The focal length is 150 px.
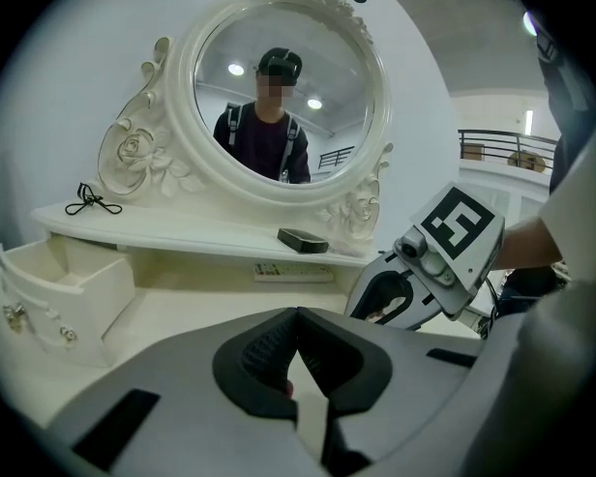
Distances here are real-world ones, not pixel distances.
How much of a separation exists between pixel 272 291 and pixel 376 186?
1.281 feet

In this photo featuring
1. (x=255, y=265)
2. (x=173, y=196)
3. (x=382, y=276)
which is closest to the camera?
(x=382, y=276)

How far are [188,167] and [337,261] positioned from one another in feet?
0.96

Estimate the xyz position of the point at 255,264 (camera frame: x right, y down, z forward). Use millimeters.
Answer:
(-88, 55, 296)

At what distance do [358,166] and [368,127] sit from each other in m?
0.16

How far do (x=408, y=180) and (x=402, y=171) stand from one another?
2.81 inches

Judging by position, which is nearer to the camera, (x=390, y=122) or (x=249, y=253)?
(x=249, y=253)

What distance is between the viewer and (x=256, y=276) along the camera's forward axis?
26.4 cm

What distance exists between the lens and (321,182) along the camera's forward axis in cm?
30.4

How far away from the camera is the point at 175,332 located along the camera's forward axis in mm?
113

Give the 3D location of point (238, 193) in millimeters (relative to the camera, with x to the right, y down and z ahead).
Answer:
(-102, -77, 236)

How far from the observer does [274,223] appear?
29.5cm

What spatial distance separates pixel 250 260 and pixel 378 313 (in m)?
0.24

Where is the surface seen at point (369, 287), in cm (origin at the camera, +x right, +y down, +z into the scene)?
(8.9, 6.2, 17.0)

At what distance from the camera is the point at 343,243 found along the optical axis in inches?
13.60

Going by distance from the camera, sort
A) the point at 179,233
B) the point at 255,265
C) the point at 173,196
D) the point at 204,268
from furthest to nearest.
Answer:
the point at 255,265
the point at 204,268
the point at 173,196
the point at 179,233

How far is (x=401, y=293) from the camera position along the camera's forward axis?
15.5 centimetres

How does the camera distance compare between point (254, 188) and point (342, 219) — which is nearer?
point (254, 188)

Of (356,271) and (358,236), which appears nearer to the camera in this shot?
(356,271)

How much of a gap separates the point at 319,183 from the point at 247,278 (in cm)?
24.4

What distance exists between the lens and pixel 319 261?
22.4 cm

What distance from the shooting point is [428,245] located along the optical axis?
0.387 feet

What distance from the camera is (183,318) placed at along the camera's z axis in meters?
0.13
